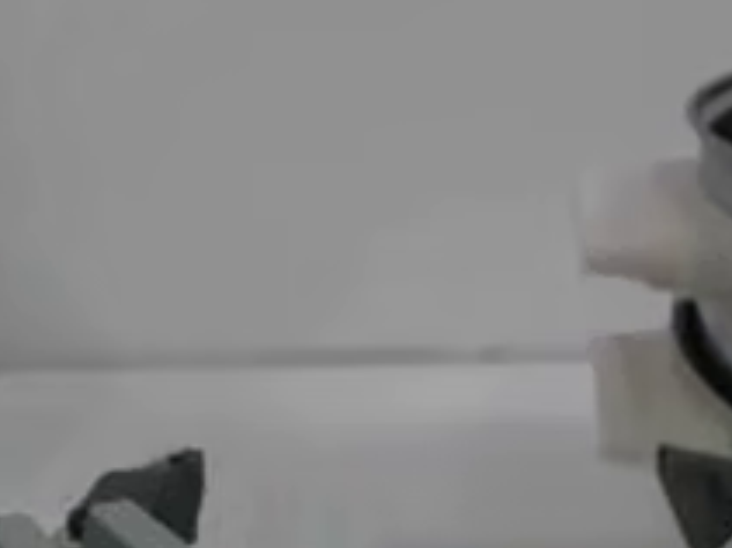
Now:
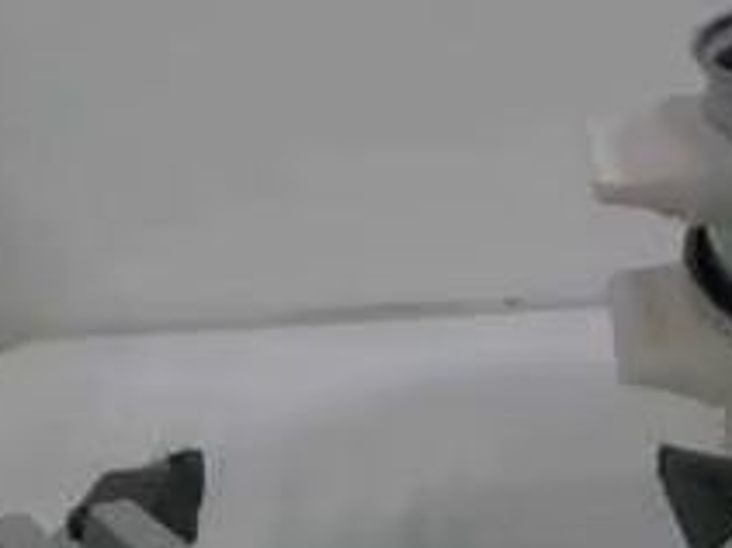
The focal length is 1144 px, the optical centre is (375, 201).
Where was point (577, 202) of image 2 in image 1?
[564, 264]
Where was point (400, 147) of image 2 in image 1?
[383, 191]
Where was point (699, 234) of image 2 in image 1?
[688, 307]
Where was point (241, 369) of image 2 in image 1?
[211, 411]
